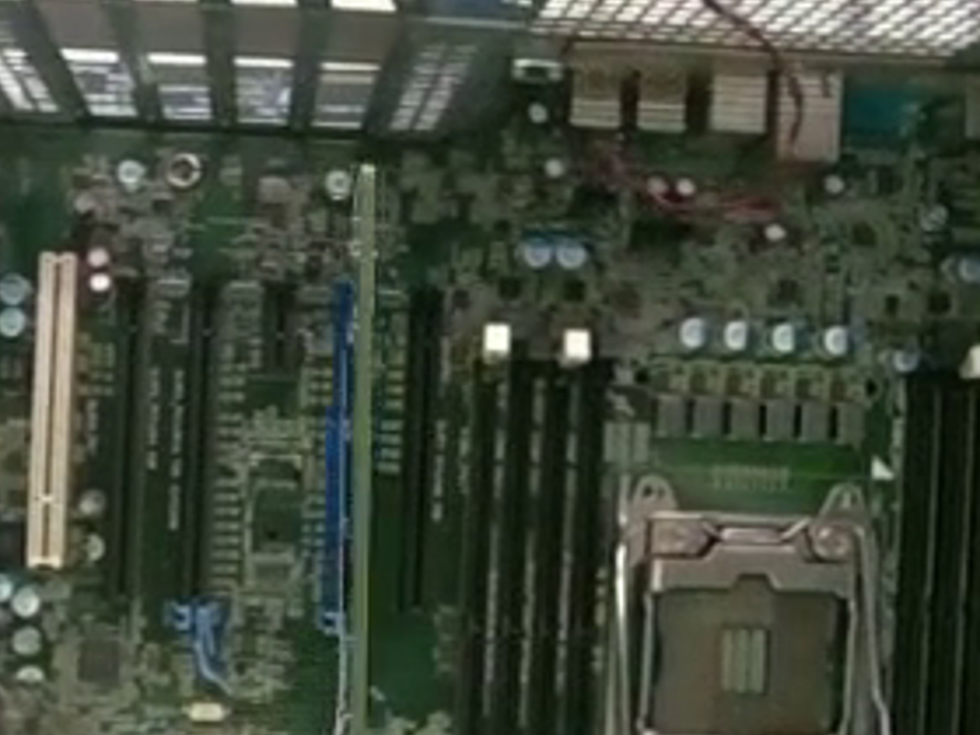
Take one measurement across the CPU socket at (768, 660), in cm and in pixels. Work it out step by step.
Real span ≈ 7.8 cm
Edge pixels: (612, 655), (878, 664)
Span in pixels = √((878 - 612)² + (664 - 655)²) = 266 px
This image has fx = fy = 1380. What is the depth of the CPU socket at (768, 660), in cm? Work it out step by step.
Distance = focal length × real span / span in pixels = 1380 × 7.8 / 266 = 40.5 cm
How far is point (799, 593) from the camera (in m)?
0.390
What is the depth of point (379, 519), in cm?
38.9
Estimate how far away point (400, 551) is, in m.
0.382
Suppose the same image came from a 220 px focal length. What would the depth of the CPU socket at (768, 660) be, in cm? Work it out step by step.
Distance = focal length × real span / span in pixels = 220 × 7.8 / 266 = 6.5 cm
